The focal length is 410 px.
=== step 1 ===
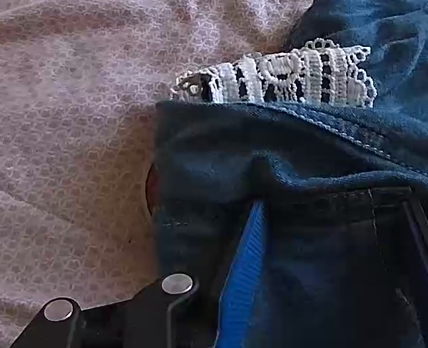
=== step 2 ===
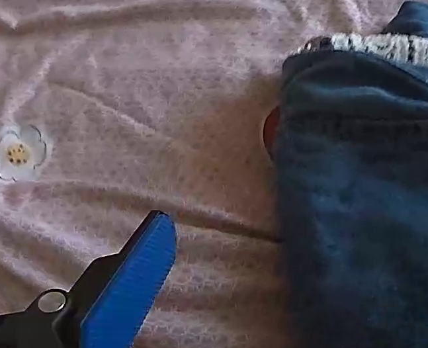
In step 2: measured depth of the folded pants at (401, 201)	5 in
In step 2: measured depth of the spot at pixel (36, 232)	6 in
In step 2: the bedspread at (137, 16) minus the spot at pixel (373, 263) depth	4 in
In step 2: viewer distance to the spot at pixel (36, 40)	9 in
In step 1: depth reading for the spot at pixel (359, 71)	5 in
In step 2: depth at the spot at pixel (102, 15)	9 in
